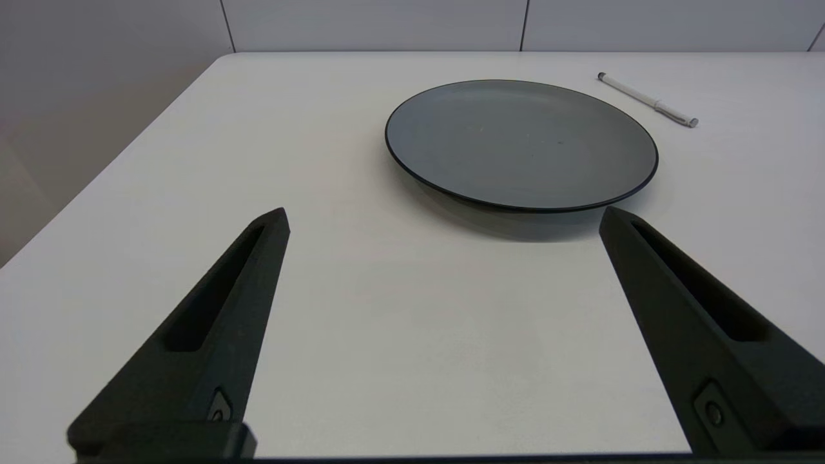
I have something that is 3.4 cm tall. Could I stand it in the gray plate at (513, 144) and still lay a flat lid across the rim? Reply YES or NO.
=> NO
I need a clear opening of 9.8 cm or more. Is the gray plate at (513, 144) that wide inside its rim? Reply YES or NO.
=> YES
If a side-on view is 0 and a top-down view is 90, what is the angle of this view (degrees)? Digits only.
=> 41
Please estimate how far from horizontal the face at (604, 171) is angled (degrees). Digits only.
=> 14
